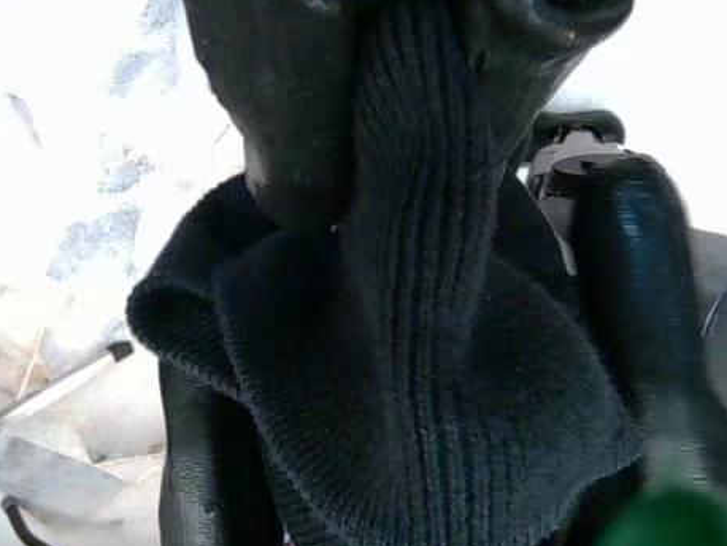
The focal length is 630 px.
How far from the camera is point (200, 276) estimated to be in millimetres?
85

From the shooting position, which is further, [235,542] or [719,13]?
[719,13]

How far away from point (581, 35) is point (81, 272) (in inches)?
35.88

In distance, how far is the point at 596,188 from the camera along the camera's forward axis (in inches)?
4.27

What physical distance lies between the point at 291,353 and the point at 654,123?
0.76m

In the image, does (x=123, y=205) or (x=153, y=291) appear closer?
(x=153, y=291)

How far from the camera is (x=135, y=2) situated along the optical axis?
0.72 metres

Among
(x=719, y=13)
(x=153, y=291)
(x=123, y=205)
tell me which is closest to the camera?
(x=153, y=291)

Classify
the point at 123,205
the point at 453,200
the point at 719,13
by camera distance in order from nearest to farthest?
the point at 453,200
the point at 719,13
the point at 123,205

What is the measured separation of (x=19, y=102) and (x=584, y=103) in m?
0.68

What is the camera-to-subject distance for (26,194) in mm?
824

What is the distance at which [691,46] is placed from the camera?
69.2cm

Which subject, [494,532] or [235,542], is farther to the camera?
[235,542]

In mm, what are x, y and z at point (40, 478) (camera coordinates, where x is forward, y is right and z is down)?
(1043, -549, 350)

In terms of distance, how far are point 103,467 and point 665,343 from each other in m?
1.09

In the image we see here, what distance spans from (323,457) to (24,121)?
860 millimetres

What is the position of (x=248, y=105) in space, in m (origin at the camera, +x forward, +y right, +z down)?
(0.065, -0.012, -0.017)

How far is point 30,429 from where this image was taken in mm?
997

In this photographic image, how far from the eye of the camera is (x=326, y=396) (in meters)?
0.07

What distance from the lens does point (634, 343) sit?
4.04 inches

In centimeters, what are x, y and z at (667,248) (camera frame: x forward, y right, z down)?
(10.6, 4.9, -0.4)

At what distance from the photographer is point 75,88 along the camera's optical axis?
762 mm

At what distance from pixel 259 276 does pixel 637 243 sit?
0.06 m
